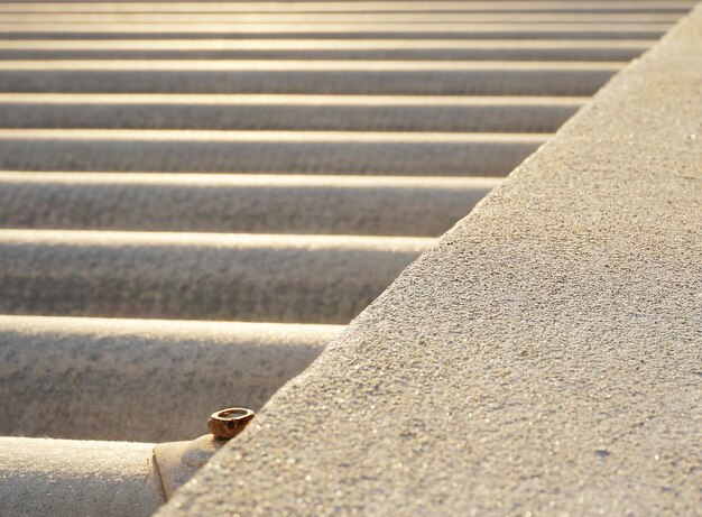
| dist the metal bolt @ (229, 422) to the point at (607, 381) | 0.18m. |
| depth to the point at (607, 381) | 0.75m. |
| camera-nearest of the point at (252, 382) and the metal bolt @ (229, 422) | The metal bolt @ (229, 422). |
